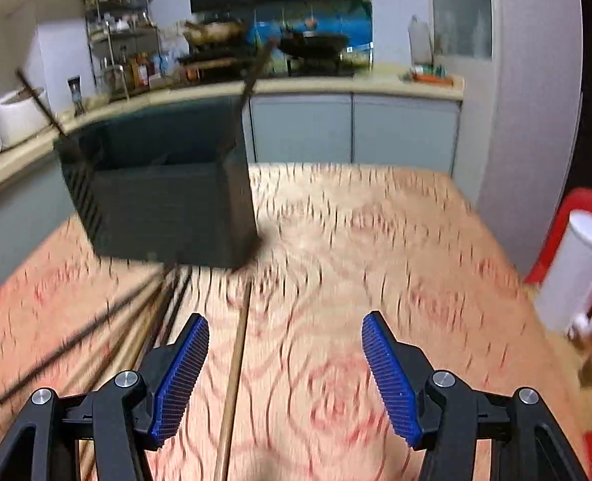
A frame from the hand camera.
real distance the point at [234, 78] to the point at [387, 39]: 787 mm
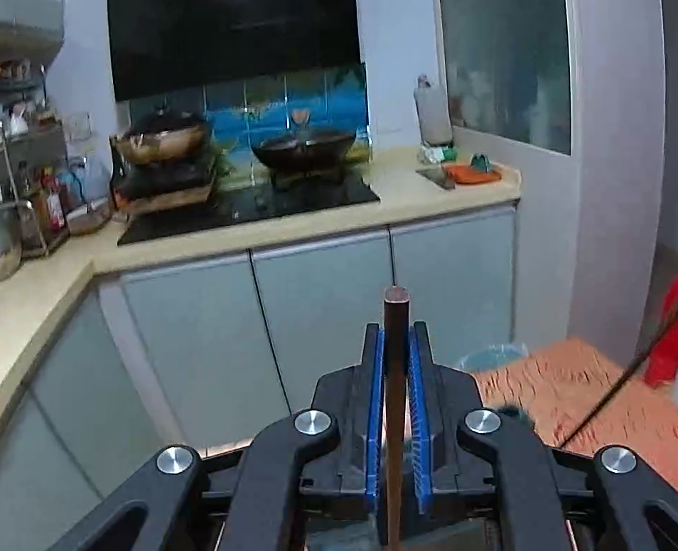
real distance the point at [395, 70] to the point at [92, 31]: 1161 mm
